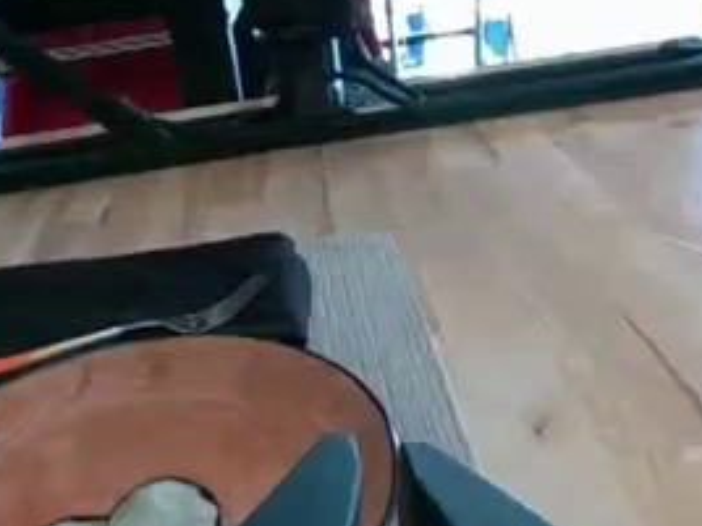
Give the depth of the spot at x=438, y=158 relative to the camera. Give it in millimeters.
655 millimeters
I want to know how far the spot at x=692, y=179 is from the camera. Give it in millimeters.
560 millimeters
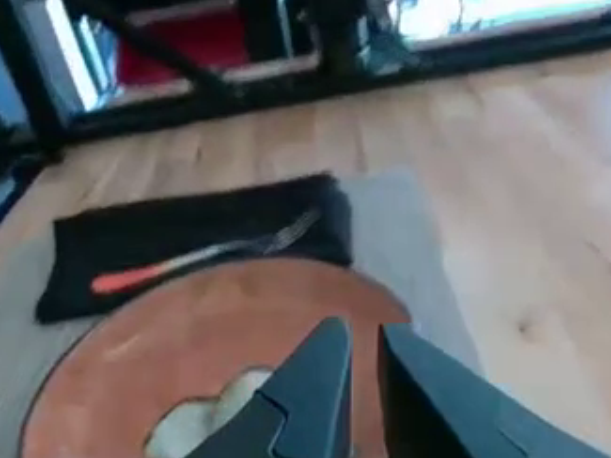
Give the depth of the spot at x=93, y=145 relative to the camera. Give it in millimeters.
738 millimeters
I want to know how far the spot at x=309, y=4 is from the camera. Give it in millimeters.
669 millimeters
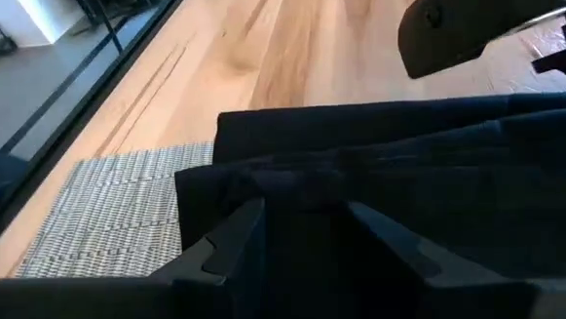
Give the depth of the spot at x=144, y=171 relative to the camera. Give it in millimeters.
130 millimeters
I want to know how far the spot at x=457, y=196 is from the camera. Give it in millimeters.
103 millimeters
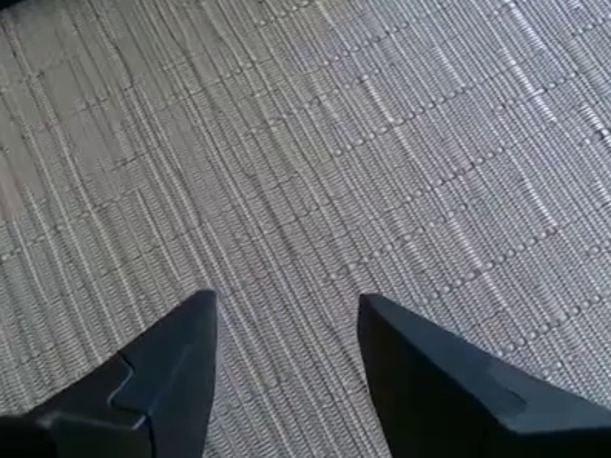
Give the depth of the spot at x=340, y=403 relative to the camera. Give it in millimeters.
152 millimeters
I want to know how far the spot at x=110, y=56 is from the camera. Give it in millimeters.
169 millimeters
